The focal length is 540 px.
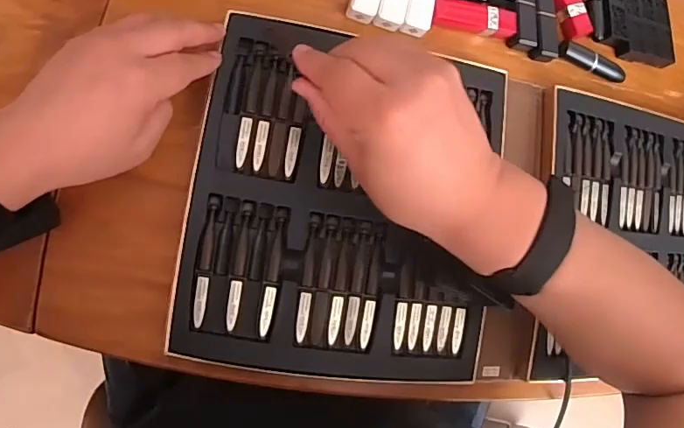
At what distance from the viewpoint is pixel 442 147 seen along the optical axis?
0.258 m

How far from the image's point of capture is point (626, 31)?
1.456ft

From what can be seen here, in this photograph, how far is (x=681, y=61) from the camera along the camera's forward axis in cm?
48.9

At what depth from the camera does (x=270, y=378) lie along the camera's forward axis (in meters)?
0.367

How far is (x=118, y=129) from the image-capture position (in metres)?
0.276

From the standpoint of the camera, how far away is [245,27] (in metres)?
0.359

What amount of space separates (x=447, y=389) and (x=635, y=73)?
348 mm

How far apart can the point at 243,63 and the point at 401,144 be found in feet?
0.548

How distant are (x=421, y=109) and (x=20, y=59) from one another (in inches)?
11.87

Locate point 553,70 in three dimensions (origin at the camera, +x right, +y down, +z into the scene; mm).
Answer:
(188, -120, 437)

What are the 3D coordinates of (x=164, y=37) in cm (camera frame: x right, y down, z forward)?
(-10.7, -10.3, 29.8)

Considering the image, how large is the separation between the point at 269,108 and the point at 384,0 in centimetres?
12.3

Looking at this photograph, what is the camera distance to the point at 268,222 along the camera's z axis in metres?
0.365

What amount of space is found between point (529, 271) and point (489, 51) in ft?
0.715

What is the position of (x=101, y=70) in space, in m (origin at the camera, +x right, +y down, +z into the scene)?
(-0.133, -0.074, 0.267)

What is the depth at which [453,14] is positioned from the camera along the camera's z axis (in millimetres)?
400

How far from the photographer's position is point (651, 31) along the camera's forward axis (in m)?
0.453
